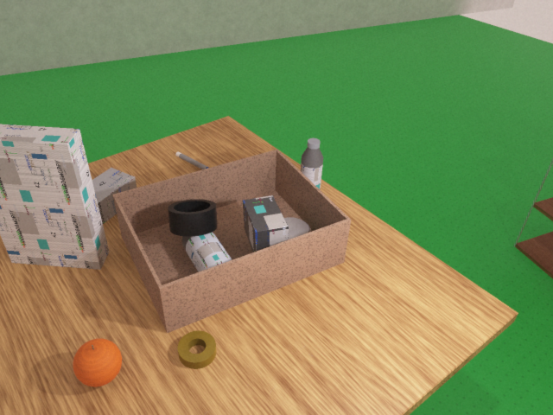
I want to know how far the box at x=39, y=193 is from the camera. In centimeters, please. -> 91.7
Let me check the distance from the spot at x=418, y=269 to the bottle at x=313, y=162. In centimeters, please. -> 34.6
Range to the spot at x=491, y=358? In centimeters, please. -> 196.7
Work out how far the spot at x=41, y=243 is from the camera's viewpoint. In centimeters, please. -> 99.8
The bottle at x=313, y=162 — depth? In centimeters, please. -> 119.1
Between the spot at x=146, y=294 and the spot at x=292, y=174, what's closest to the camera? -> spot at x=146, y=294
